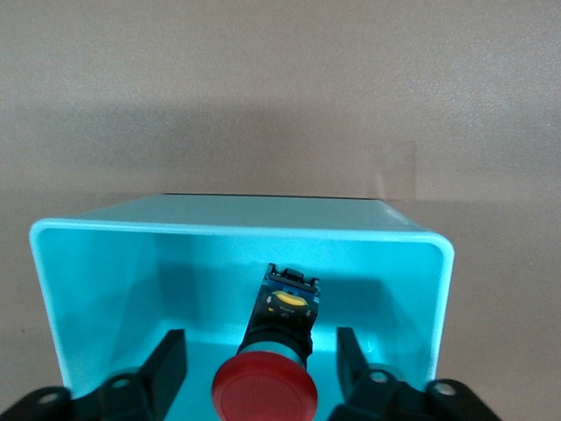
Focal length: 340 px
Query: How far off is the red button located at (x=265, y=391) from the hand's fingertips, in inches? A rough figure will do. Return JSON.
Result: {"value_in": 2}
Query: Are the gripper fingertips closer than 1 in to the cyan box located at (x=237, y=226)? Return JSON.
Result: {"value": false}
